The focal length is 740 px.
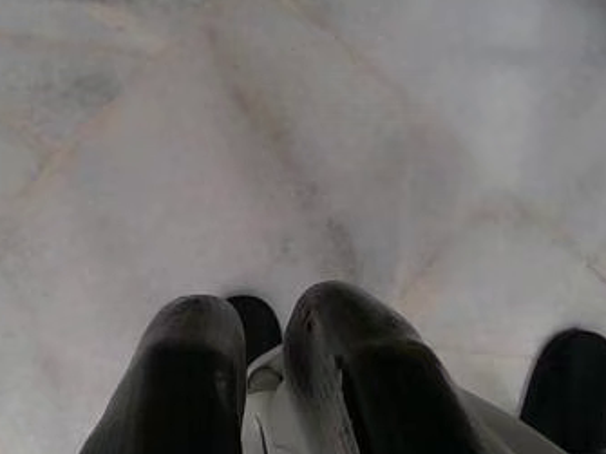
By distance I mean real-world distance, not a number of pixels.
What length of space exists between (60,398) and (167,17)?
358mm

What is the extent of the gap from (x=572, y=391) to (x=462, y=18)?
0.347 meters

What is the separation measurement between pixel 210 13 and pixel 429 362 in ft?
2.115

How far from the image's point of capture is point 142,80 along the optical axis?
2.181 ft

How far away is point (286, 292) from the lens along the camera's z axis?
660 millimetres

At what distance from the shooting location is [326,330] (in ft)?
0.276

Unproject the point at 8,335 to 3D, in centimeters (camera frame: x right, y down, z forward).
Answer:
(-26.1, 9.6, 62.3)

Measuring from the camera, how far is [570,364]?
0.670 metres

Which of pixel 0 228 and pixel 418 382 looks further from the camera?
pixel 0 228

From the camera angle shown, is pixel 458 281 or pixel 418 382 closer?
pixel 418 382

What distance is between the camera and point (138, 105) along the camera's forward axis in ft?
2.172

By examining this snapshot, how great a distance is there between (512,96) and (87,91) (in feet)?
1.270

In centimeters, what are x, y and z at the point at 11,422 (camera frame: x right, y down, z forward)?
(-25.6, 17.2, 61.4)

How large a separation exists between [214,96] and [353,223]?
170 millimetres

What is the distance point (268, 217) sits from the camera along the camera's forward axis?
2.182 feet

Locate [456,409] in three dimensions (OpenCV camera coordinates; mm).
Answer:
(14, 17, 71)

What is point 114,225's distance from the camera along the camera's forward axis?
2.124 ft

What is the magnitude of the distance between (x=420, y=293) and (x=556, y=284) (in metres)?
0.122

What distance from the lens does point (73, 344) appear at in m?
0.630

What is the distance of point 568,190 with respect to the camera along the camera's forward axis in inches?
27.60

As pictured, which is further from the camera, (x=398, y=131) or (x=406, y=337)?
(x=398, y=131)
